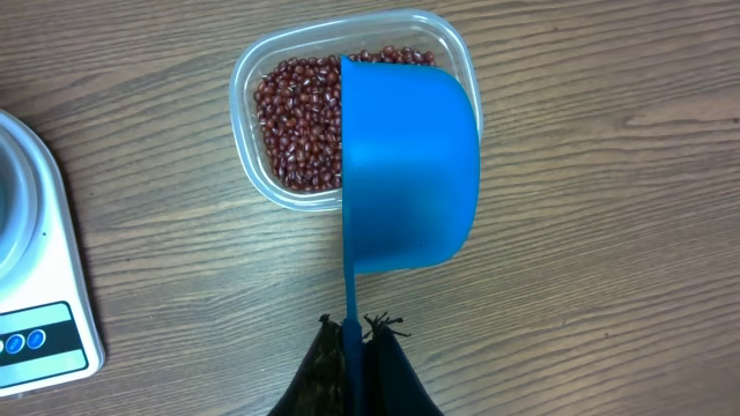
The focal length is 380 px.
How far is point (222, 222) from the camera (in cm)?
30.1
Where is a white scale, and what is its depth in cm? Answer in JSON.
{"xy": [52, 354], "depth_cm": 27.2}
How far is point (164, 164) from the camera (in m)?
0.296
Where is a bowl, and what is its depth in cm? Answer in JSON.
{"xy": [412, 28], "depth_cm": 24.9}
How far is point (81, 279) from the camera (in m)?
0.277
